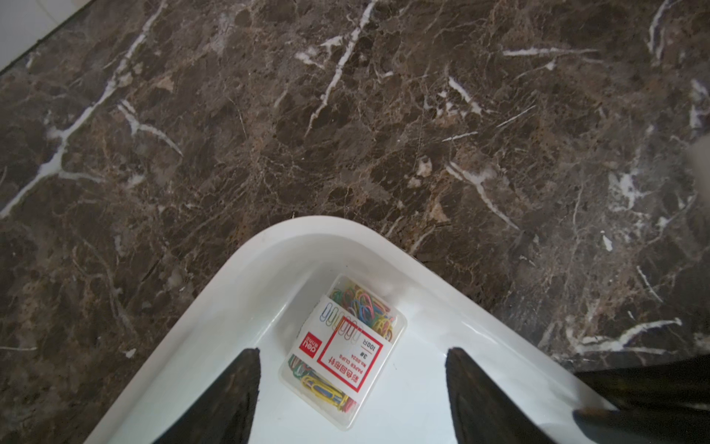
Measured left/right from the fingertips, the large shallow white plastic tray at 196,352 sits 8 centimetres to the left.
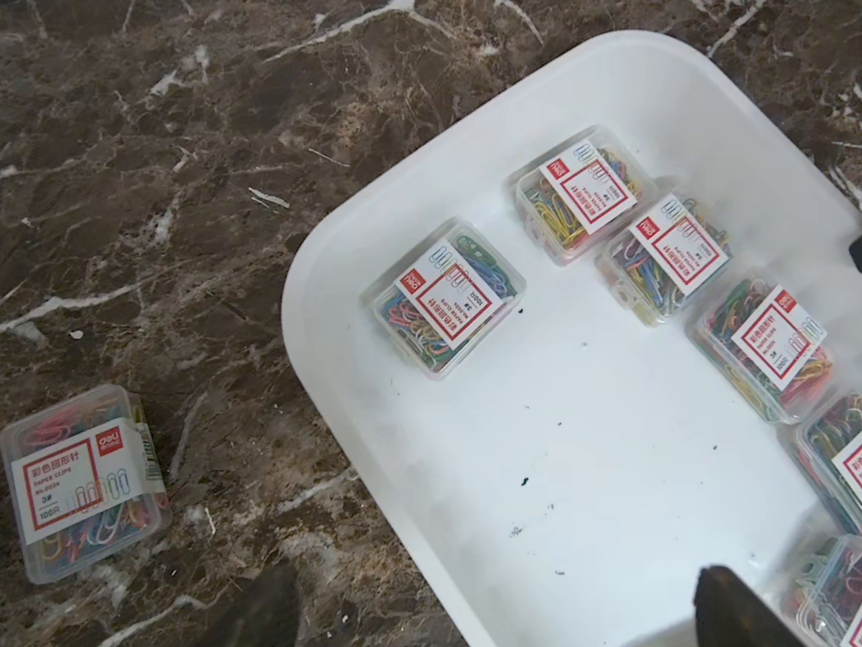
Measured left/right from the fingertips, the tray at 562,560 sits 3 centimetres to the right.
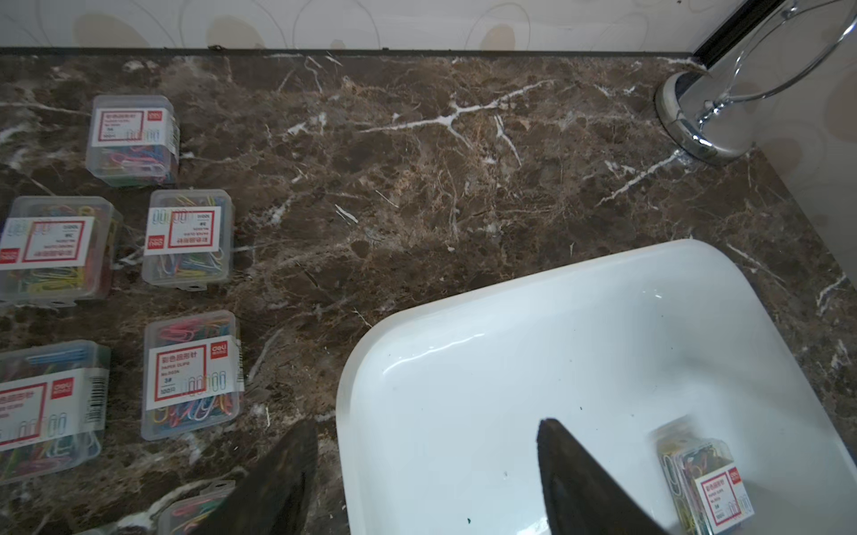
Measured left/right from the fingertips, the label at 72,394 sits 21 centimetres to the left.
